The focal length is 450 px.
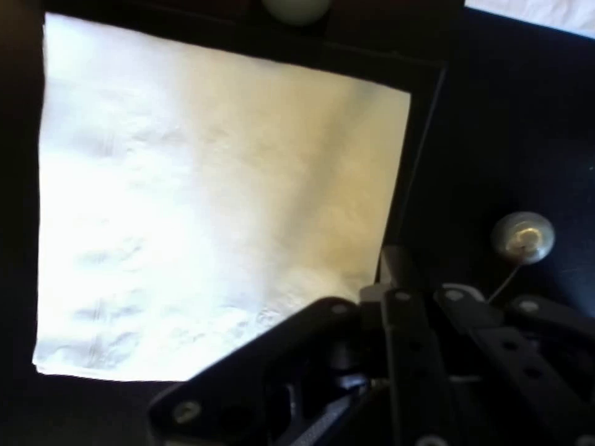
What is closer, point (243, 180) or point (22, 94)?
point (243, 180)

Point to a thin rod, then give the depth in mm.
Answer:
[506, 284], 342 mm

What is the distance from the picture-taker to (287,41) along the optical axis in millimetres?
257

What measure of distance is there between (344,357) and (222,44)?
20.0 centimetres

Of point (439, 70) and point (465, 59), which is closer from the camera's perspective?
point (439, 70)

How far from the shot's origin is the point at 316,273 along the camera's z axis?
0.766 ft

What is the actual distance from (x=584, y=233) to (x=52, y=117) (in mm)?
350

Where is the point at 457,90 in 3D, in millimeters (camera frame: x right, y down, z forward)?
(107, -89, 299)

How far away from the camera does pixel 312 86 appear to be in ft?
0.697

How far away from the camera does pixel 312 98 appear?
0.214 m

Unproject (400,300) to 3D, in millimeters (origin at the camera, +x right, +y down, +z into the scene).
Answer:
(28, 21, 123)

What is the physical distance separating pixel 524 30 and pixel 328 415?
0.926 feet

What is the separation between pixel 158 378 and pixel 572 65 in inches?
12.76

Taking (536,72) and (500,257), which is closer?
(536,72)

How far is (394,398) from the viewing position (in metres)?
0.080

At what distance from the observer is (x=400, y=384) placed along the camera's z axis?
8.4 centimetres

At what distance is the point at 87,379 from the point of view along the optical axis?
35.9cm

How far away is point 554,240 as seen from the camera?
332 millimetres
